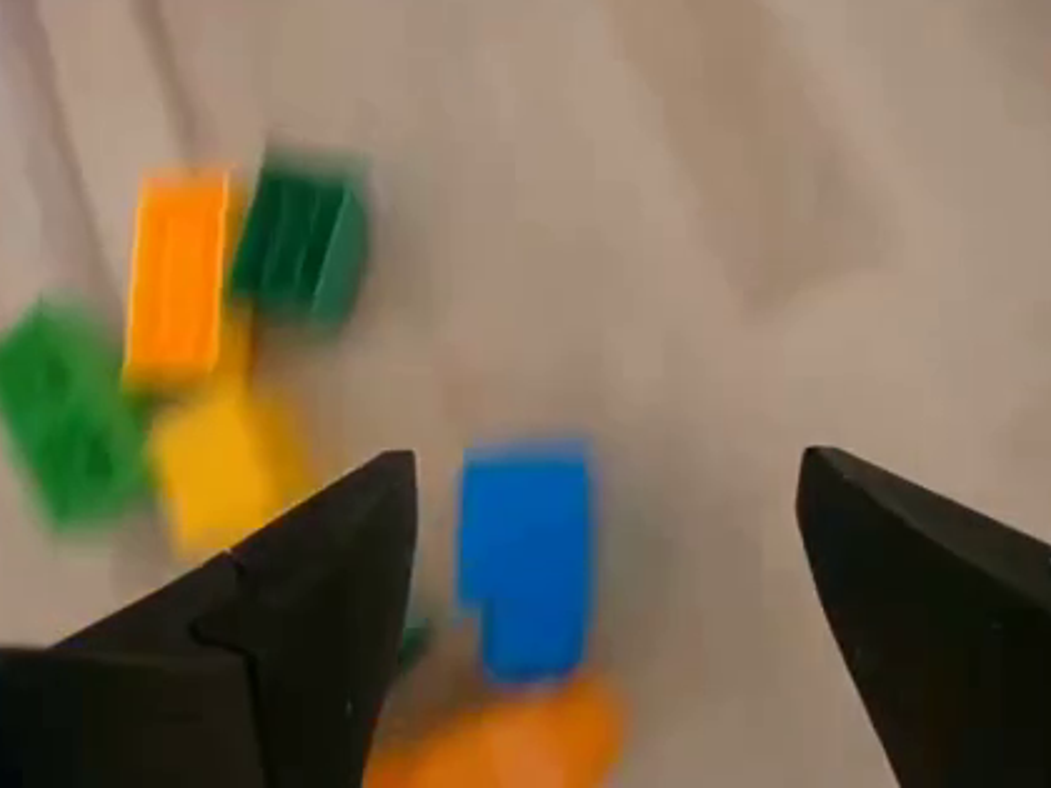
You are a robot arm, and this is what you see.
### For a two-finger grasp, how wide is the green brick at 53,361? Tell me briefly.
roughly 0.034 metres

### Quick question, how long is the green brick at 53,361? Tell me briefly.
Maybe 0.065 metres.

